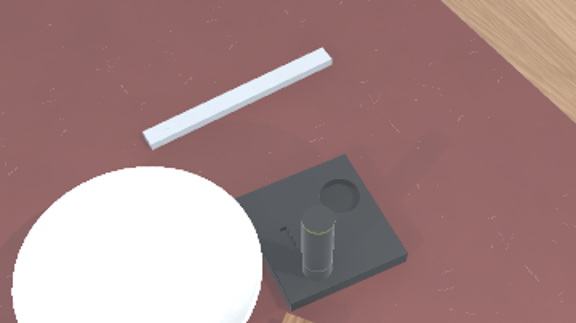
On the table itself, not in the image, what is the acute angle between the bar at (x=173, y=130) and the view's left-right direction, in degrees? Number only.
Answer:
31
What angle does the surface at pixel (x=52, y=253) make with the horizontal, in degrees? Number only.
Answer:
50
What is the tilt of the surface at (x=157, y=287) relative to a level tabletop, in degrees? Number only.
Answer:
0
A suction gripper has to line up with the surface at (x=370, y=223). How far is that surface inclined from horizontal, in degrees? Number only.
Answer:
0
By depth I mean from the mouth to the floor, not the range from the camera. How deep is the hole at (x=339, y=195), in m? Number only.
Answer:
0.007
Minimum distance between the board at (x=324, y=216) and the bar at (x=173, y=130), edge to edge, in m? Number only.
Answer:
0.079
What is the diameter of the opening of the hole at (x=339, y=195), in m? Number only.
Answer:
0.029
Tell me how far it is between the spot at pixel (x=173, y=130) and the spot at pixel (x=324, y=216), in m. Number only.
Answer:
0.180
